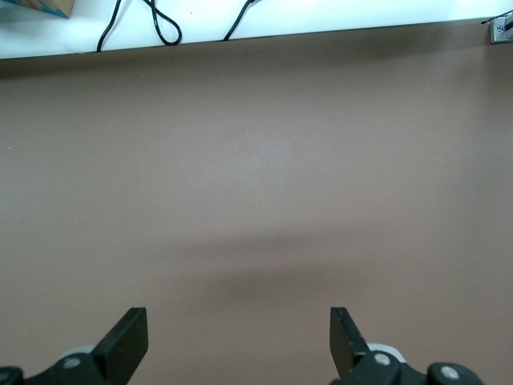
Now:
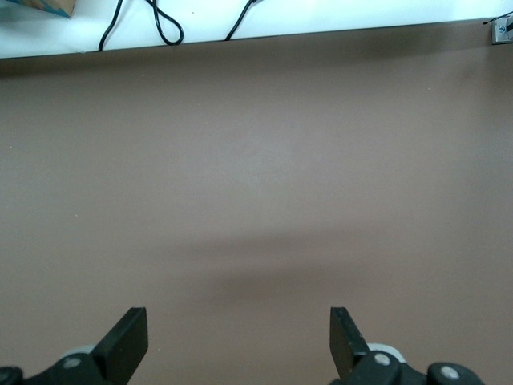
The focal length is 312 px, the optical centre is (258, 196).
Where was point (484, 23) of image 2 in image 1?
[482, 23]
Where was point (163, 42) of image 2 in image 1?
[161, 43]
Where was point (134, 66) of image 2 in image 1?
[132, 66]
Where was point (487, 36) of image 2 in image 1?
[486, 35]
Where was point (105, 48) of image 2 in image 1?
[103, 48]
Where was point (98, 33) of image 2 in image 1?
[96, 33]
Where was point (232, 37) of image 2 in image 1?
[231, 37]
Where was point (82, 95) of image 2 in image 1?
[81, 96]
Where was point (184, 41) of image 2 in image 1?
[183, 41]
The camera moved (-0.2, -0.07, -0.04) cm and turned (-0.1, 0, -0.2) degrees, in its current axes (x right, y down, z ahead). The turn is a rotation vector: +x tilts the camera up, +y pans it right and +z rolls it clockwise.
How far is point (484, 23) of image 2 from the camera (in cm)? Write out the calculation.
Match in image 1: (482, 23)
Lens distortion: small
With the camera's turn undone = (482, 23) rotated by (0.1, 0, 0.2) degrees = (483, 23)
Disparity in x = 483 - 484 = -1 px, too small to triangulate
Estimated depth ≈ 55.1 cm
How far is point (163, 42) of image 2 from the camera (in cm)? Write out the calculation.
Match in image 1: (161, 43)
Lens distortion: small
With the camera's turn undone = (161, 43) rotated by (0.1, 0, 0.2) degrees = (161, 42)
Disparity in x = 161 - 163 = -2 px, too small to triangulate
Estimated depth ≈ 55.5 cm
